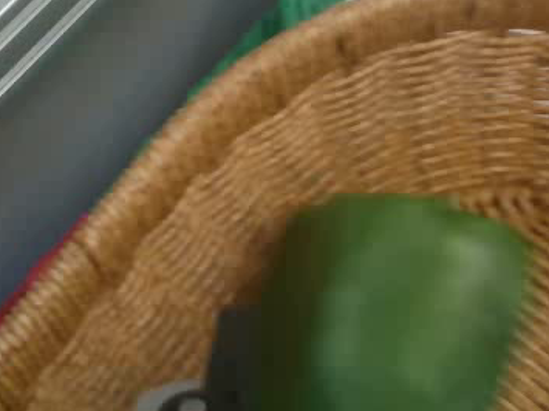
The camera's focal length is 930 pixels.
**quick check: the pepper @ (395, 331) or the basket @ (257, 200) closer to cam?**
The pepper is nearer.

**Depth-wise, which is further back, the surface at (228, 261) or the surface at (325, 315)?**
The farther one is the surface at (228, 261).

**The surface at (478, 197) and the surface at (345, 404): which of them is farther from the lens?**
The more distant is the surface at (478, 197).

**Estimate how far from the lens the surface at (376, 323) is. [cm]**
It's about 22.1 cm away.

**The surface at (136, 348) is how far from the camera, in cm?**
The camera is 28.9 cm from the surface at (136, 348).

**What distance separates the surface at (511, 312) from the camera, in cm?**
Depth: 23.2 cm.

